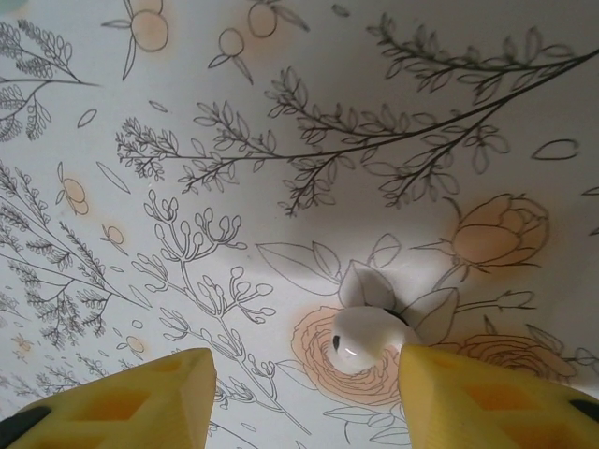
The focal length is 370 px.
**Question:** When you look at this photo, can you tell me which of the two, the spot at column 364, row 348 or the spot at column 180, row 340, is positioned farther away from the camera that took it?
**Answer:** The spot at column 180, row 340, it's more distant.

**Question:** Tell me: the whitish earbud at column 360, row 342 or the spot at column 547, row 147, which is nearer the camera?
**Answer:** the spot at column 547, row 147

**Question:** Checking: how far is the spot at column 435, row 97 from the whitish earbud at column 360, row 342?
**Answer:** Roughly 0.060 m.

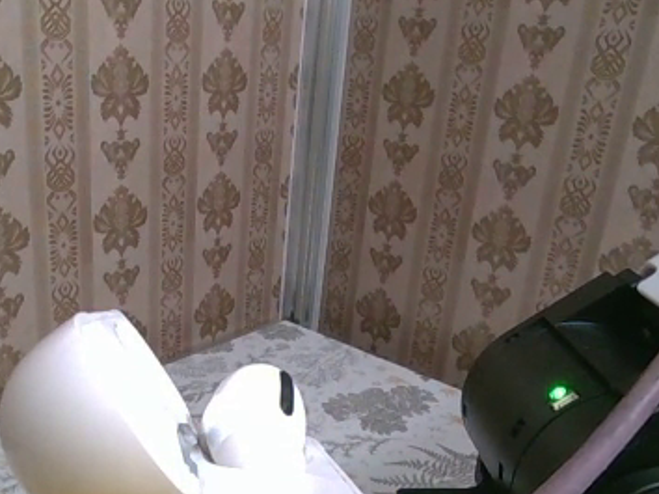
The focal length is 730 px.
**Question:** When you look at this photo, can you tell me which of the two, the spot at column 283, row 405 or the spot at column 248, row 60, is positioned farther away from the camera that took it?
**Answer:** The spot at column 248, row 60, it's more distant.

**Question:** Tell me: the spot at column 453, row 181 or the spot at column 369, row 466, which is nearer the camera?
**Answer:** the spot at column 369, row 466

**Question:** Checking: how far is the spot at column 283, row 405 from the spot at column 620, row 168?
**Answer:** Roughly 0.708 m.

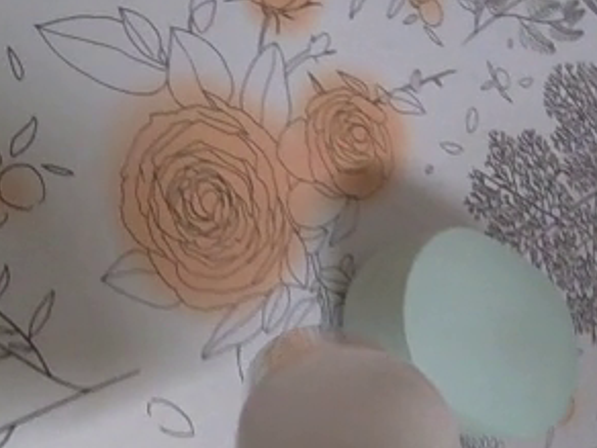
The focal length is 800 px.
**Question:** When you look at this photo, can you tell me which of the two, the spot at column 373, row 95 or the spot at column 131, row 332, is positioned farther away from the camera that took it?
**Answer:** The spot at column 373, row 95, it's more distant.

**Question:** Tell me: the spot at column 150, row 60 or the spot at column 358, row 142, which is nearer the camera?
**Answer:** the spot at column 150, row 60

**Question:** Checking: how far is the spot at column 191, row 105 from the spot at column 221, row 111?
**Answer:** Roughly 0.007 m.

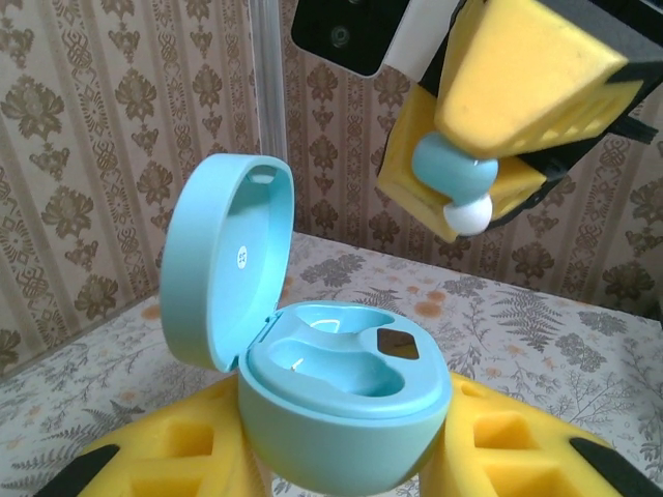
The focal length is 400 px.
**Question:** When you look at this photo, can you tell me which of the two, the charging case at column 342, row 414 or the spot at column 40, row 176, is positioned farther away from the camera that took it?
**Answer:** The spot at column 40, row 176, it's more distant.

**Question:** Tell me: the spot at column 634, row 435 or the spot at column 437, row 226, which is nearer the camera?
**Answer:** the spot at column 437, row 226

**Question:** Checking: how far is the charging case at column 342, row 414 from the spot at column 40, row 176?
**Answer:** Roughly 0.593 m.

